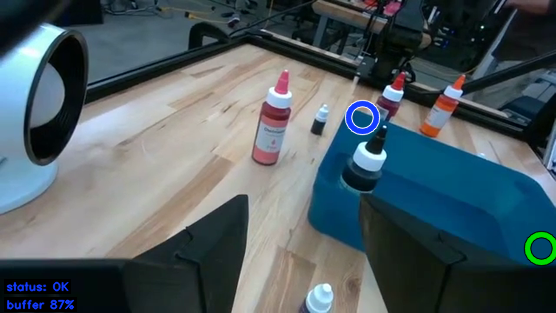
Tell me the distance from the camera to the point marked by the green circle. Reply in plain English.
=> Depth: 297 millimetres.
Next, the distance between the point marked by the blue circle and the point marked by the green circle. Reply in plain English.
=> About 244 millimetres, straight-line.
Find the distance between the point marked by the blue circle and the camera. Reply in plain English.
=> Looks like 395 millimetres.
